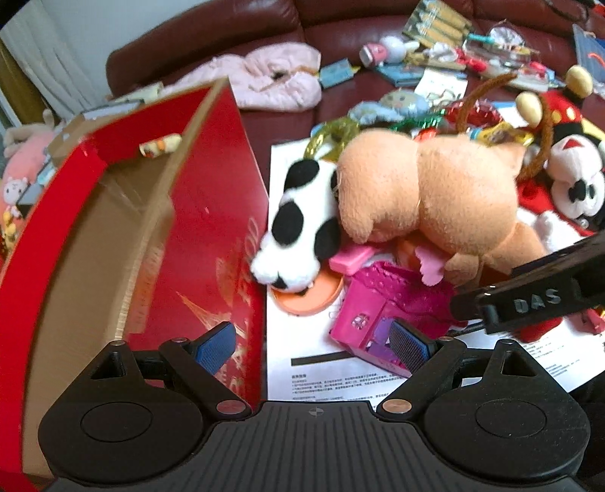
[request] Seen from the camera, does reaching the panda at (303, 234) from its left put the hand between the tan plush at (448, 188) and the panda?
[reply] no
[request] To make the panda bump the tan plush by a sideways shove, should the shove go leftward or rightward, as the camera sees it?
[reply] rightward
